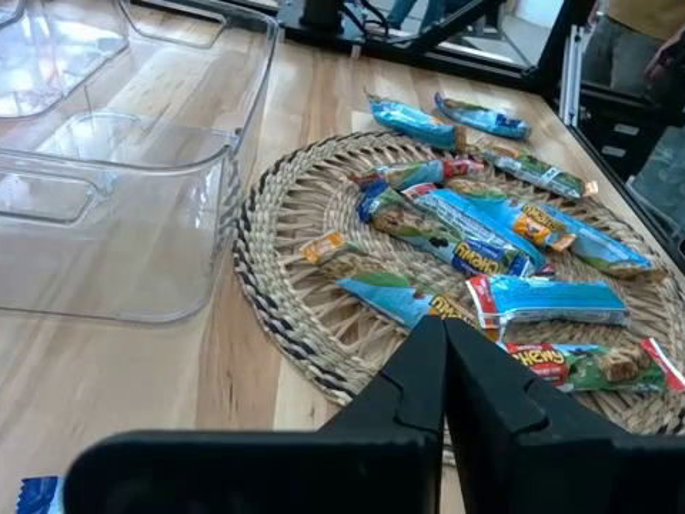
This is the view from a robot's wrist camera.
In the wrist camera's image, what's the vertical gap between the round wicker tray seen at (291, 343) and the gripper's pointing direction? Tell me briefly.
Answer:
Roughly 6.9 centimetres down.
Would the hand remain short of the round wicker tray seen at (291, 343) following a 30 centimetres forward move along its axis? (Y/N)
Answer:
N
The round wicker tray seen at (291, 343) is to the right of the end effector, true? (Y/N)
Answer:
N
